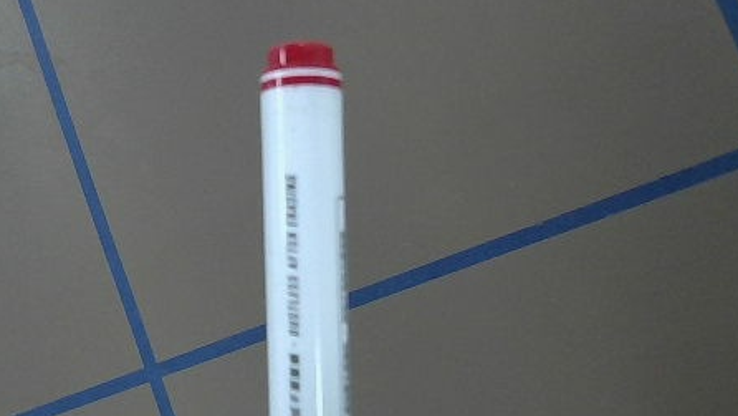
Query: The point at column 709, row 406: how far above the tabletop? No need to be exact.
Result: It's 0 centimetres up.
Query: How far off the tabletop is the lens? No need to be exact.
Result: It's 47 centimetres up.
